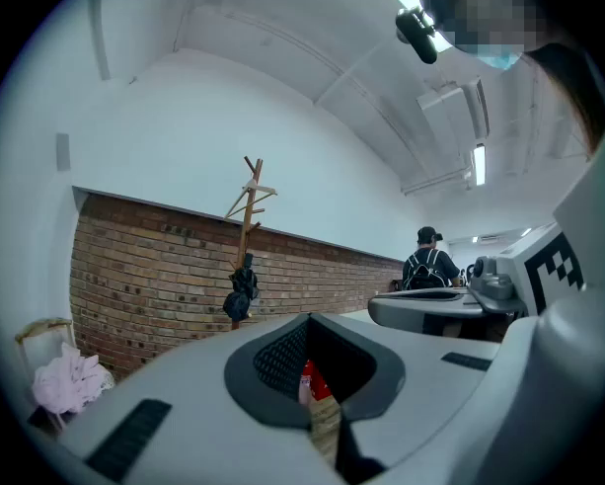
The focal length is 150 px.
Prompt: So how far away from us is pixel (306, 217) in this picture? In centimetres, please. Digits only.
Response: 117.1

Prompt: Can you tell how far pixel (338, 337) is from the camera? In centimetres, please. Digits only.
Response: 7.6

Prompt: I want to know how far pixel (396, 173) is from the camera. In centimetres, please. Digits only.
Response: 258.0

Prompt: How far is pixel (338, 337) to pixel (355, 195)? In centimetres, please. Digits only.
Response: 174.7

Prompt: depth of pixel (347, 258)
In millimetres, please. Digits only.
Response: 1578

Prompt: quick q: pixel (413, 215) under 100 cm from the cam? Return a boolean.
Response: false

